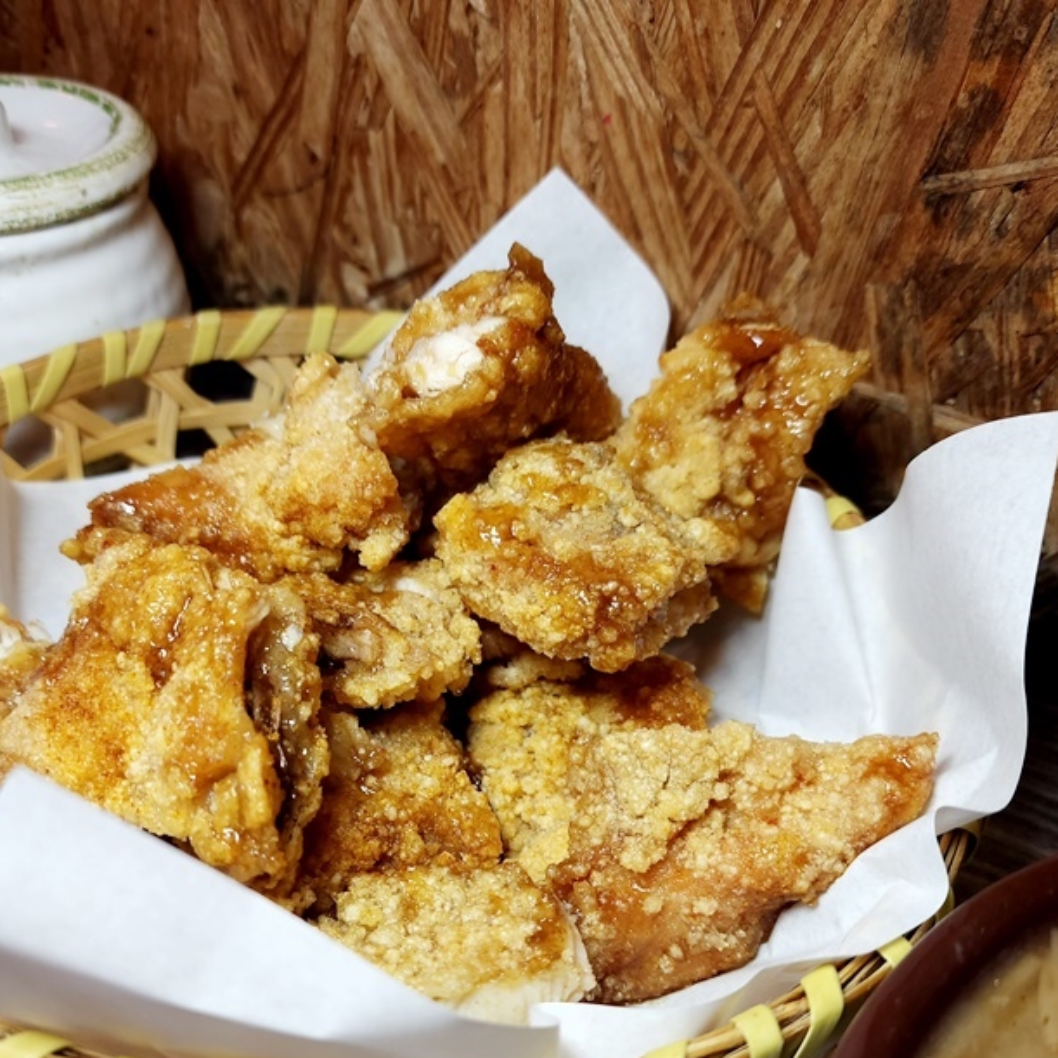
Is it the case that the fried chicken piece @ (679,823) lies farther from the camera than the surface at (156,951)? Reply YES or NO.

YES

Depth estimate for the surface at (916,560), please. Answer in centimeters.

~33.3 cm

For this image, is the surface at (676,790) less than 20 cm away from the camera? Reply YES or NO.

NO

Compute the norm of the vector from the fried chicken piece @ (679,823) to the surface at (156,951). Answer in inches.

~3.8 in

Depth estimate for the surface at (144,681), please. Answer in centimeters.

~29.6 cm

